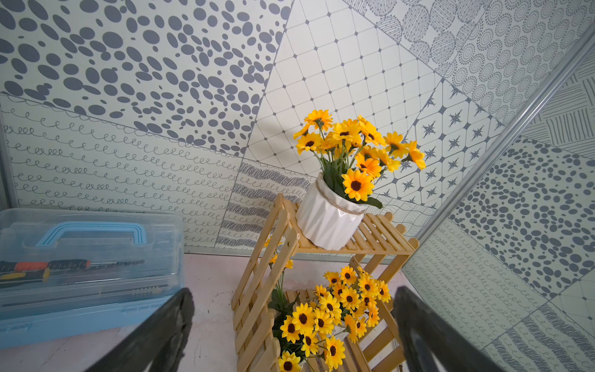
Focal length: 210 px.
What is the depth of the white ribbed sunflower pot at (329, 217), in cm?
28.9
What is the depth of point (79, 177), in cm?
40.3
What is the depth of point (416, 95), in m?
0.53
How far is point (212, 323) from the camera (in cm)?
42.5
